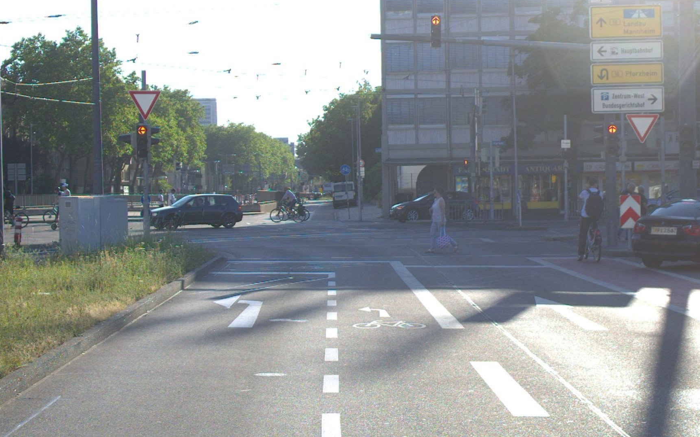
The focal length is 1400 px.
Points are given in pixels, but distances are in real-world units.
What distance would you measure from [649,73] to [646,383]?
25.7 meters

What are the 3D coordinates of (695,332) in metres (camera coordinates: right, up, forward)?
(3.84, -1.26, 15.53)

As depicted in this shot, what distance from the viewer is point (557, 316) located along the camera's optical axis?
55.3 feet

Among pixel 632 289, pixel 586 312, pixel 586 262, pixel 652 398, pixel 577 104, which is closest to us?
pixel 652 398

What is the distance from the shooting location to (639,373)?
11.7 metres

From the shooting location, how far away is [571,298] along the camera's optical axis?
19966 mm

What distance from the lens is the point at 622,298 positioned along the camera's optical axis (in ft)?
66.1

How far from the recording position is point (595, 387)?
11.0 metres

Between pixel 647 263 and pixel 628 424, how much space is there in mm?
20145

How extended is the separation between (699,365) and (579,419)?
3.62 m

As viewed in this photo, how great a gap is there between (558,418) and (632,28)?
2779cm

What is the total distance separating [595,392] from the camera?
34.9ft

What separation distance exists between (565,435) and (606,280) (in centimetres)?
1544

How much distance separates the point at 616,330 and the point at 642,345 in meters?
1.35

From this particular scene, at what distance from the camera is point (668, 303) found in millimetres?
19238

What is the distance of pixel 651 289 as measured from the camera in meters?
21.9

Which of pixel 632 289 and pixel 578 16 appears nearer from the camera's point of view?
pixel 632 289

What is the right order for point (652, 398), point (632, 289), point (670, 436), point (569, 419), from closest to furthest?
point (670, 436)
point (569, 419)
point (652, 398)
point (632, 289)

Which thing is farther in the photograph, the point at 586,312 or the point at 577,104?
the point at 577,104

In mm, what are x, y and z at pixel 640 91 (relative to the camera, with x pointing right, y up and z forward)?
(7475, 3249, 35887)

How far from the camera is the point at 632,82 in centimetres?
3589

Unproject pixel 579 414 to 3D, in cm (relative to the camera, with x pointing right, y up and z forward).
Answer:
(156, -132, 952)

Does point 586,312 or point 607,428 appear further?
point 586,312
